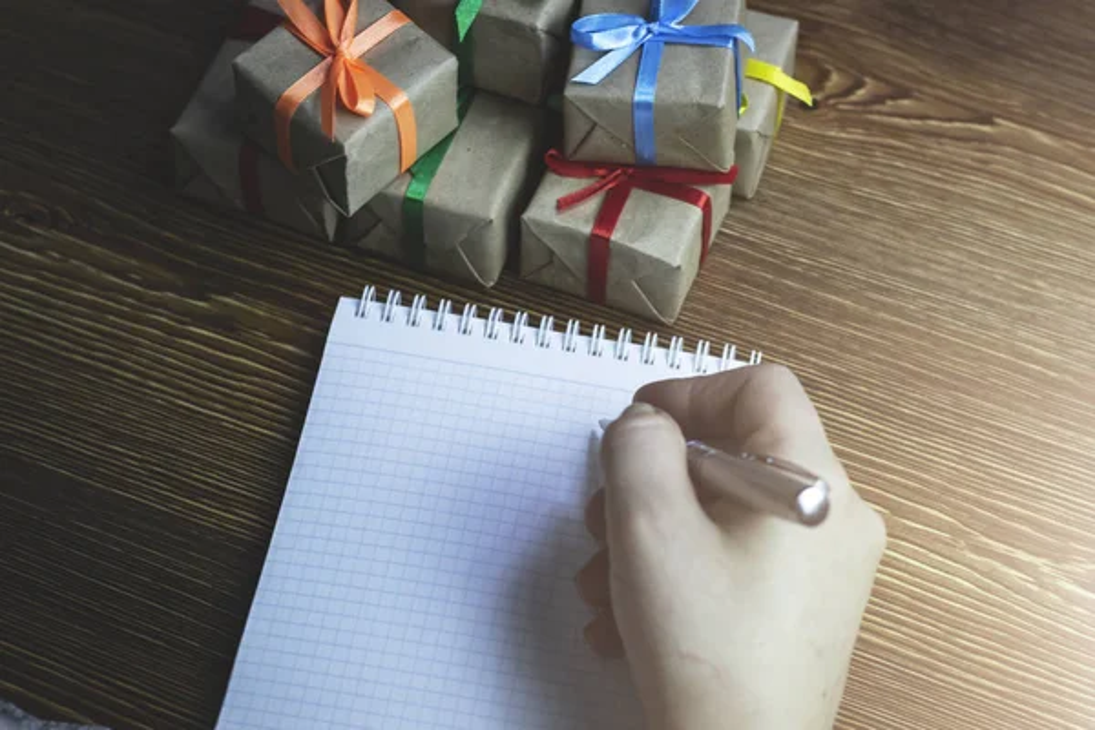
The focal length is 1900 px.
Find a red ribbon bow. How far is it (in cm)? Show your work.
Position in the image: (619, 199)
Edge pixels: (559, 210), (736, 177)
Apparent size = sqrt((736 - 559)^2 + (210 - 177)^2) = 180 px
Real size: about 6.9 cm
Depth = focal length * real size / apparent size = 1900 * 6.9 / 180 = 72.8 cm
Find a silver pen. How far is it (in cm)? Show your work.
Position in the image: (758, 482)
Edge pixels: (601, 427), (827, 506)
Apparent size = sqrt((827 - 601)^2 + (506 - 427)^2) = 239 px
Real size: about 7.3 cm
Depth = focal length * real size / apparent size = 1900 * 7.3 / 239 = 58.0 cm
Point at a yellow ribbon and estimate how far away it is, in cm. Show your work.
Position in the image: (780, 86)
Edge pixels: (745, 64), (813, 104)
Apparent size = sqrt((813 - 745)^2 + (104 - 64)^2) = 79 px
Real size: about 3.1 cm
Depth = focal length * real size / apparent size = 1900 * 3.1 / 79 = 74.6 cm
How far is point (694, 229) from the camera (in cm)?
71.9
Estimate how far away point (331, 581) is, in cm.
67.8
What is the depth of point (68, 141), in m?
0.77
